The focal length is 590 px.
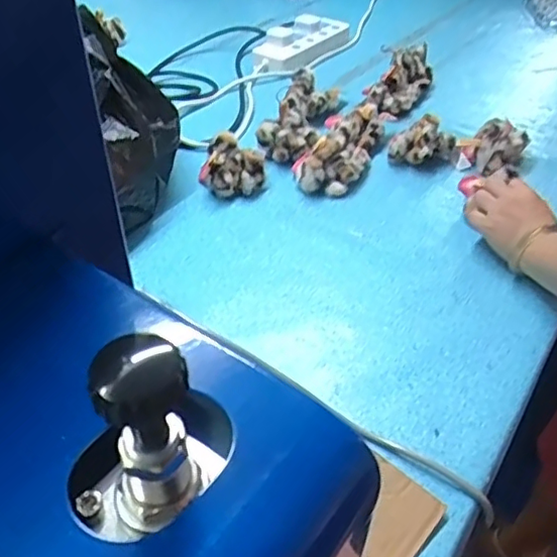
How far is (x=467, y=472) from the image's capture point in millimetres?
469

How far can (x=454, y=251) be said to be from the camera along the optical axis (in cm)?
66.0

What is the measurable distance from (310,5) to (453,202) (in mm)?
1049

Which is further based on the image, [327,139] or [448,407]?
[327,139]

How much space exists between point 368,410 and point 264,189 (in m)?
0.376

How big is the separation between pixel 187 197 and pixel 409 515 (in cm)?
49.1

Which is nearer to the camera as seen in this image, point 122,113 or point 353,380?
point 353,380

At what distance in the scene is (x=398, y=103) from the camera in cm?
94.3

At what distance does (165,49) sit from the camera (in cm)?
171.0

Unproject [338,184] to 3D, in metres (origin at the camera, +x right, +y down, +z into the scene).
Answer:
(0.078, -0.122, 0.762)

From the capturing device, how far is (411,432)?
49.7cm

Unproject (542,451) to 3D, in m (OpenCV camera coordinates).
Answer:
(0.426, 0.280, 0.952)

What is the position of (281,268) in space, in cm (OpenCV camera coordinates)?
(0.3, -1.1, 66.2)

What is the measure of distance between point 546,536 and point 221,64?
3.426ft

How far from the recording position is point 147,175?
691 mm

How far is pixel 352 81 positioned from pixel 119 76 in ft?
1.652

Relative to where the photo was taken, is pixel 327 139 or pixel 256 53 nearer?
pixel 327 139

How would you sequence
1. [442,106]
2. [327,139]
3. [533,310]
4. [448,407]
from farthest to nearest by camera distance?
1. [442,106]
2. [327,139]
3. [533,310]
4. [448,407]

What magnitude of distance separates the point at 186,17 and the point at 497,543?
146.1cm

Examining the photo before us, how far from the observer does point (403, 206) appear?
0.760 metres

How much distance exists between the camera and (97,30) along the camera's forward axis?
2.083 feet

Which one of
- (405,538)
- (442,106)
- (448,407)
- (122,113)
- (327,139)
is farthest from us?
(442,106)

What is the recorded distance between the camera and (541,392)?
2.865ft
